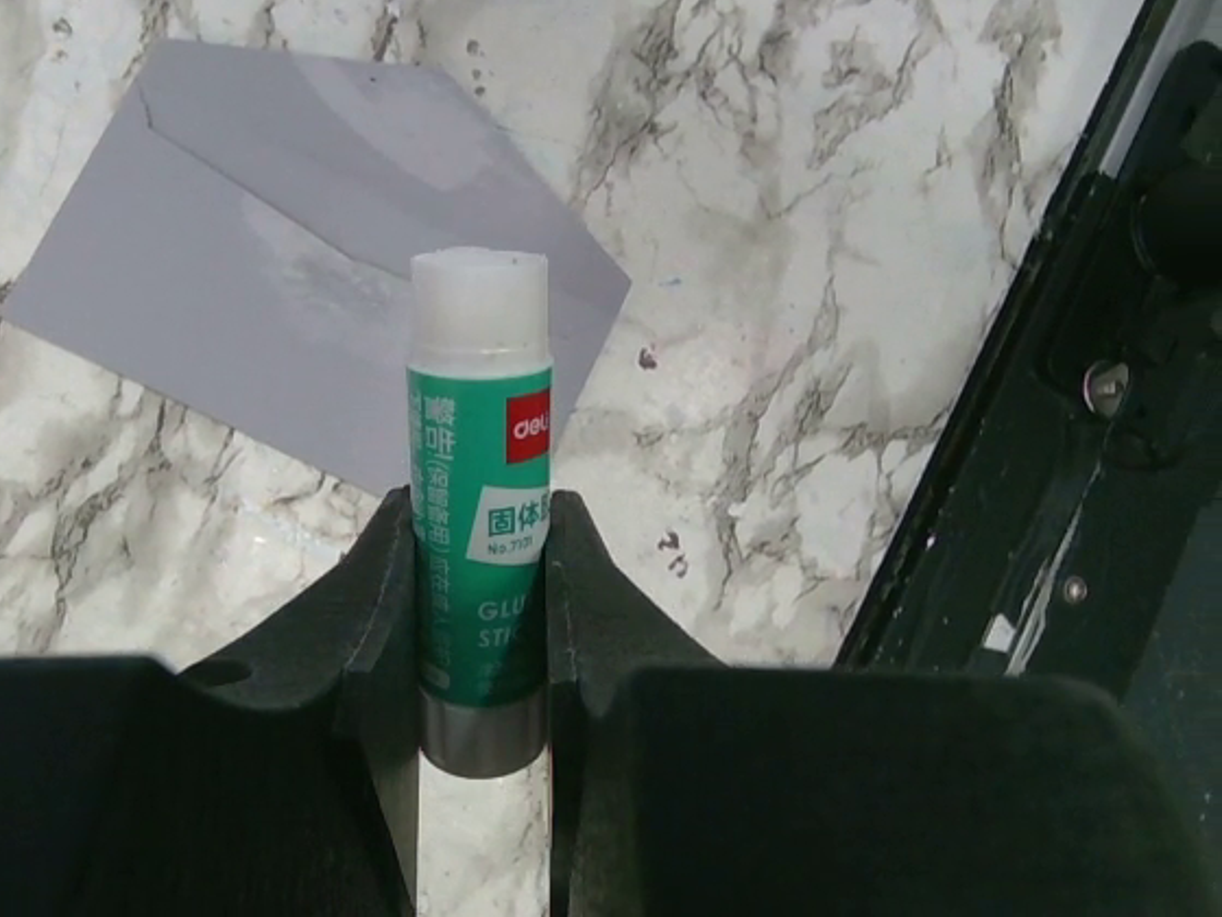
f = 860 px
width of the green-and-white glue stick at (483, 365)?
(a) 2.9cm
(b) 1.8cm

b

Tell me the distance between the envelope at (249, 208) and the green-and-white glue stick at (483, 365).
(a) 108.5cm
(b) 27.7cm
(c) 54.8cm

b

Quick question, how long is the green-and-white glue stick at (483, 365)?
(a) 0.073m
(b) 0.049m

a

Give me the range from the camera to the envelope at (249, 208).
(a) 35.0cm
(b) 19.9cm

a

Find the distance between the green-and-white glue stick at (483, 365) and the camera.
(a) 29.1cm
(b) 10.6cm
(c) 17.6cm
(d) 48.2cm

b

